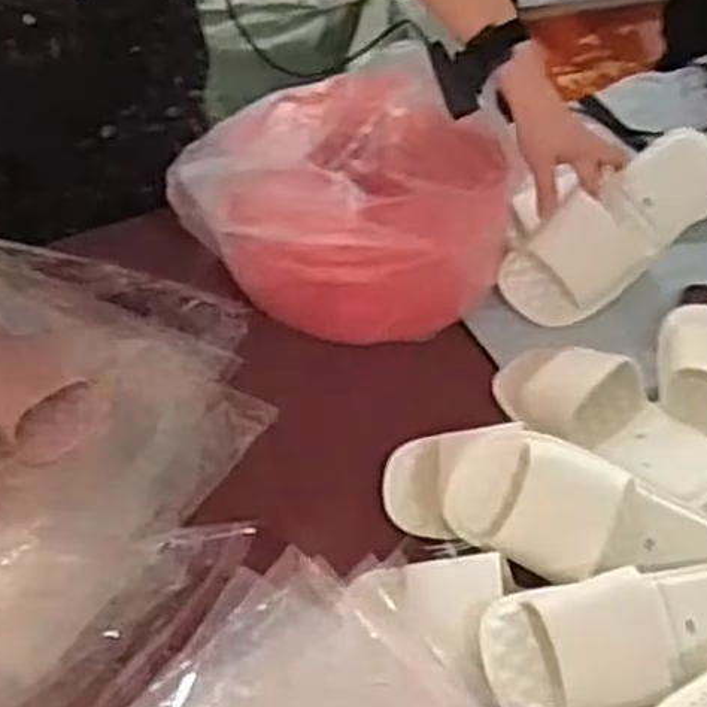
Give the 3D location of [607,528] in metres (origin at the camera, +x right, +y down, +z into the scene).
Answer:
(0.185, 0.128, 0.706)

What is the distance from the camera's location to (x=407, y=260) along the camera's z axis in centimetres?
84.1

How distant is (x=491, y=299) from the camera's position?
3.078ft

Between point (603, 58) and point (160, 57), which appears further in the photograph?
point (603, 58)

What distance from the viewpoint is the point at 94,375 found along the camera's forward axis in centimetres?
84.5

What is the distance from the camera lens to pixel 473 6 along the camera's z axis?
857 millimetres

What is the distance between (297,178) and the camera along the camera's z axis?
87.1 centimetres

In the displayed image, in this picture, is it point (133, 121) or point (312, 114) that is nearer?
point (312, 114)

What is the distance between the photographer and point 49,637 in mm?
692

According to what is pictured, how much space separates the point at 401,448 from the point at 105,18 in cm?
49.3

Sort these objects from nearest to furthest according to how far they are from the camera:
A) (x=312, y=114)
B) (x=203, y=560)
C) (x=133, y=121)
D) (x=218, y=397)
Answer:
(x=203, y=560), (x=218, y=397), (x=312, y=114), (x=133, y=121)

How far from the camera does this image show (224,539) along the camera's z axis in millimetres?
770

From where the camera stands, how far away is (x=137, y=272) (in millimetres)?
977

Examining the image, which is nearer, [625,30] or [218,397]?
[218,397]

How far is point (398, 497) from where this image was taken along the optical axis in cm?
78.5

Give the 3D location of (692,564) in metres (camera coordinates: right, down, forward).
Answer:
(0.250, 0.156, 0.714)

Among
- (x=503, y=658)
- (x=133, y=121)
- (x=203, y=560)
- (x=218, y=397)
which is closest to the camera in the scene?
(x=503, y=658)

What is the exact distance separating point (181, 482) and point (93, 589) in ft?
0.360

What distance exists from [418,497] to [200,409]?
200 millimetres

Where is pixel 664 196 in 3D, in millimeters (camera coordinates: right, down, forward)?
(287, -145, 904)

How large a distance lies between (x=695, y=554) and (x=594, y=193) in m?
0.349

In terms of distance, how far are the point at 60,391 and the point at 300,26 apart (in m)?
0.749

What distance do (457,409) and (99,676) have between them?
0.359 metres
